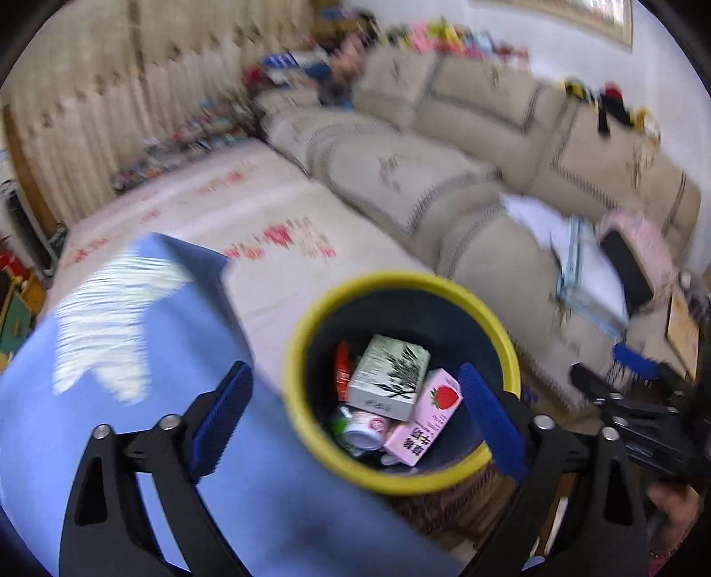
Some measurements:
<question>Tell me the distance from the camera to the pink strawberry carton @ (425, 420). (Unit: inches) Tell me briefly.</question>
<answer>Its depth is about 11.5 inches.</answer>
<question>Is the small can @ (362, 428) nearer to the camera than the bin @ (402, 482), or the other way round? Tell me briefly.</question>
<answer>the bin</answer>
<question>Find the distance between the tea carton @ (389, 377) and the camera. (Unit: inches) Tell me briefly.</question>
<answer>About 11.9 inches from the camera.</answer>
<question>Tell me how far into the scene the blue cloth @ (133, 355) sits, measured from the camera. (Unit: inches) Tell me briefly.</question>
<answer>About 6.9 inches.</answer>
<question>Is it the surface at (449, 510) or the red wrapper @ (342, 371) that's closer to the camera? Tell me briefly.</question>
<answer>The red wrapper @ (342, 371) is the nearer one.</answer>
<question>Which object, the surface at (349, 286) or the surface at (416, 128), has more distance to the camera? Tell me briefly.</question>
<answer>That would be the surface at (416, 128).</answer>
